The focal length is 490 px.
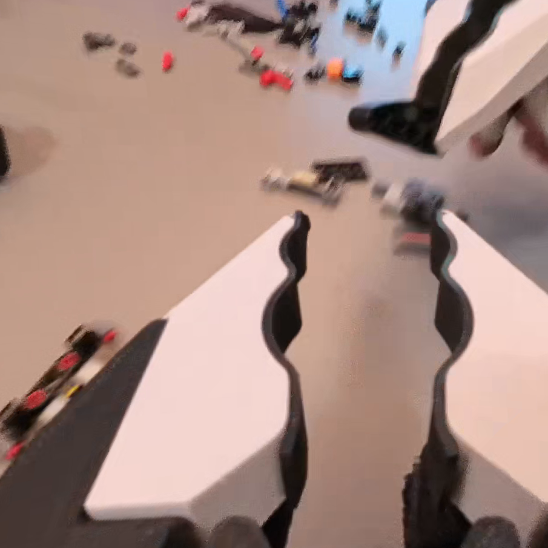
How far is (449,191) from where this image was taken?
0.278m

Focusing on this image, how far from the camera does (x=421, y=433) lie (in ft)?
0.636

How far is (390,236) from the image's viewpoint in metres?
0.256

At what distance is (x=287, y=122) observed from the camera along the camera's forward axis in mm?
308

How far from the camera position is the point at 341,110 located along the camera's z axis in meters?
0.318

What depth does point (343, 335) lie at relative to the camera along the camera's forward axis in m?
0.220

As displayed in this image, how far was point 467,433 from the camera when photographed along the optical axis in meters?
0.067

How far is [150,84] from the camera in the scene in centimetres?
32.2

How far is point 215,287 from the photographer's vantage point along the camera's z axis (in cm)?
10.6
